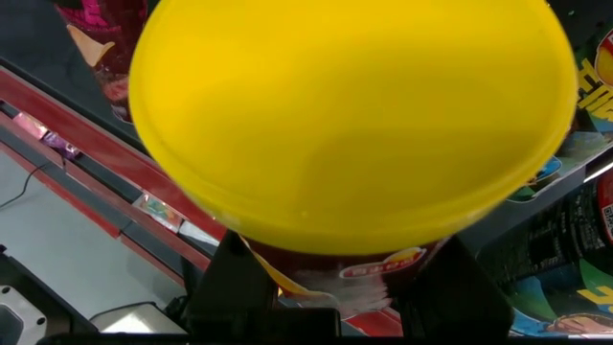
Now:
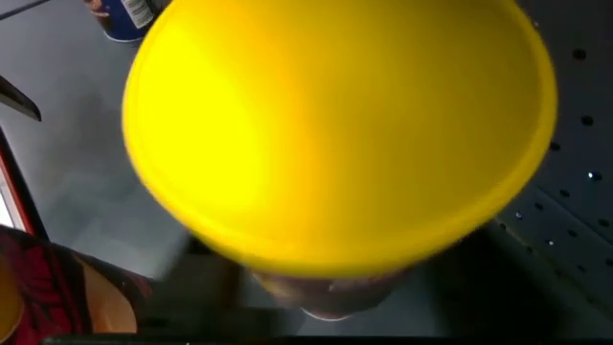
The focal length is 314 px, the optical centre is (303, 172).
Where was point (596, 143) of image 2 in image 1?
out of view
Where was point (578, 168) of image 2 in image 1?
out of view
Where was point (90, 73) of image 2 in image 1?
out of view
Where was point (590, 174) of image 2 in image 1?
out of view
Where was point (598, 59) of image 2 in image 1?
out of view
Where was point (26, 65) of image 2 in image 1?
out of view
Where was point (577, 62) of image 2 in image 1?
out of view
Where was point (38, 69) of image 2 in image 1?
out of view
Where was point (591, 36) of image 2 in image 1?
out of view
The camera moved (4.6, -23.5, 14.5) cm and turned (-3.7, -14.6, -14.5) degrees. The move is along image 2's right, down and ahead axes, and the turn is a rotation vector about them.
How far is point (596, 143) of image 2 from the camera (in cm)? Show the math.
In image 1: out of view, so can't triangulate
Depth by eye ≈ 16.4 cm
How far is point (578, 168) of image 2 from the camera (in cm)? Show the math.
In image 1: out of view, so can't triangulate
Depth by eye ≈ 17.7 cm
